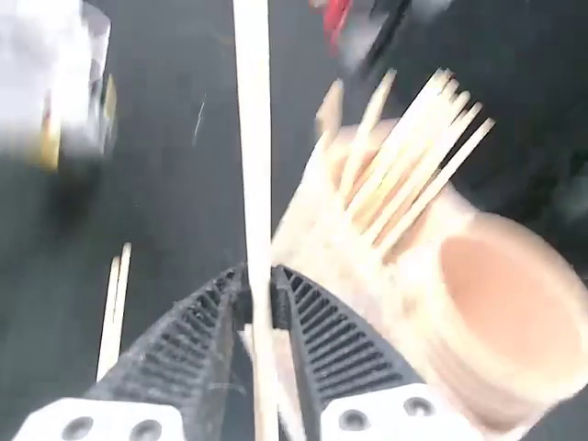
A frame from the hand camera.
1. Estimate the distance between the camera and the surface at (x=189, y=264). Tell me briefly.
It's about 31.9 centimetres away.
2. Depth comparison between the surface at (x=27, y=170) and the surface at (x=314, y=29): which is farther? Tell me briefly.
I think the surface at (x=314, y=29).
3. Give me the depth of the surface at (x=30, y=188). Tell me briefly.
Maybe 31.0 centimetres.
